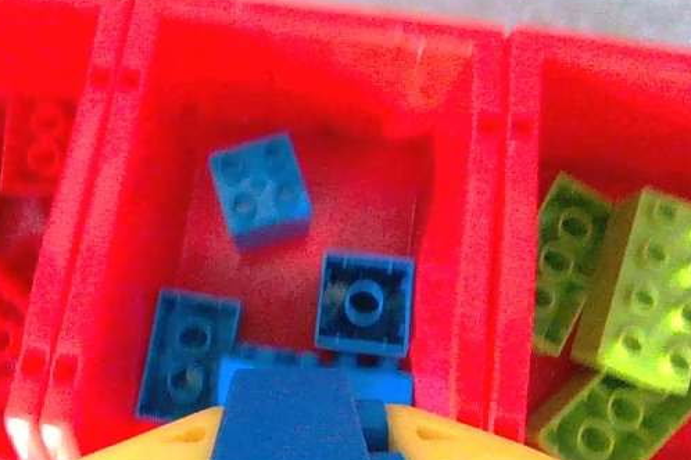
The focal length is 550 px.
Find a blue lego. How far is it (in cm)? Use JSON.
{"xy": [364, 317], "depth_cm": 18.8}
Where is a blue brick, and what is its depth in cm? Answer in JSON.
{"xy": [258, 179], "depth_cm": 20.2}
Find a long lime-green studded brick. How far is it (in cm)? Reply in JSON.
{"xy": [650, 290], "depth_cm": 18.2}
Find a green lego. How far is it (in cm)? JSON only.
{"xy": [604, 424], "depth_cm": 19.6}
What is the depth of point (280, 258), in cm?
23.4
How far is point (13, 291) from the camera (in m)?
0.188
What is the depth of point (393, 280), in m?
0.195
